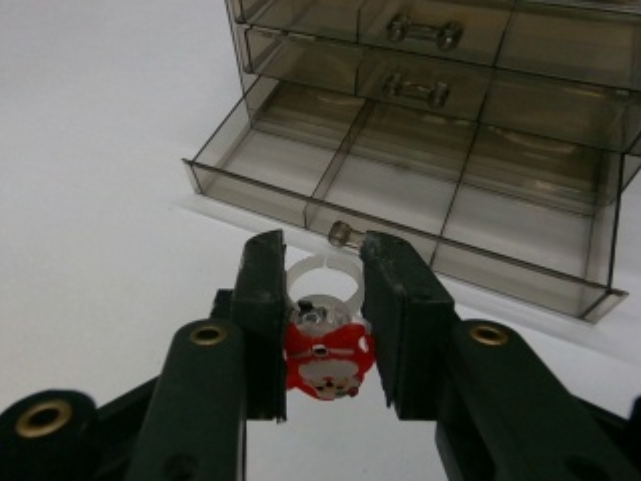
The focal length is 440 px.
the surface at x=331, y=319 camera depth: 0.084 m
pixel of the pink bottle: Not in frame
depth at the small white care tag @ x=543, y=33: Not visible
